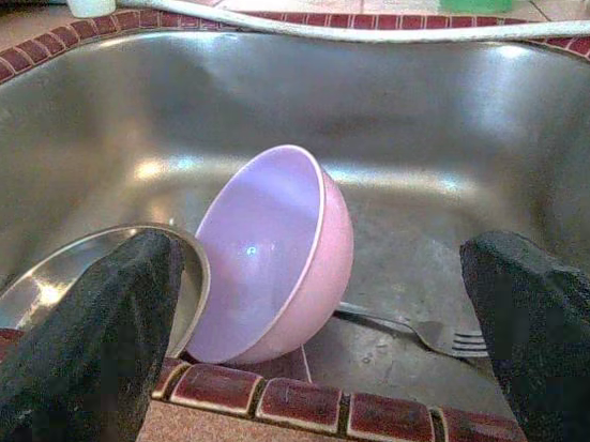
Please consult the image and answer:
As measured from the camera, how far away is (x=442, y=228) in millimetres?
373

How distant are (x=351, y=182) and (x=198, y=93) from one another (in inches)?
6.53

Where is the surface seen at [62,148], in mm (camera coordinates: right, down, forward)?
(-191, -60, 348)

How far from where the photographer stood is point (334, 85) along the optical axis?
37.0 cm

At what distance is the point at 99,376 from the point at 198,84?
14.47 inches

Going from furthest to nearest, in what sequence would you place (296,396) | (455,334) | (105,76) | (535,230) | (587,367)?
(105,76)
(535,230)
(455,334)
(296,396)
(587,367)

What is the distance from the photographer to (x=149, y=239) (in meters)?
0.087

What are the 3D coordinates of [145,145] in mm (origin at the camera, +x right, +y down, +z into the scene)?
(-144, -73, 409)

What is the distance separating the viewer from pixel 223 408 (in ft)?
0.335

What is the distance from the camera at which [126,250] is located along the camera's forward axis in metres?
0.082

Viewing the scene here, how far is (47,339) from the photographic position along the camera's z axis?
0.060m

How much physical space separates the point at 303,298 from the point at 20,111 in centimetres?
25.2

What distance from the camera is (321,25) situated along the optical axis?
35.5 cm

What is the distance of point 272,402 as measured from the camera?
0.104 meters

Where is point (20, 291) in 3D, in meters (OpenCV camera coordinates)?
(-0.187, 0.048, 0.290)

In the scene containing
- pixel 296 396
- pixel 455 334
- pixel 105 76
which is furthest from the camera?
pixel 105 76

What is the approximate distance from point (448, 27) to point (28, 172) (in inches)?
13.52

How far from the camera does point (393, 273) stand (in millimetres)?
342

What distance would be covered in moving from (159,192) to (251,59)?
5.82 inches

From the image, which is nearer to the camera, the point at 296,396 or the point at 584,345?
the point at 584,345

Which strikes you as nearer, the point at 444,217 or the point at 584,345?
the point at 584,345

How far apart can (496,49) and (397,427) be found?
0.319m

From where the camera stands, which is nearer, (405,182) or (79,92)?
(79,92)
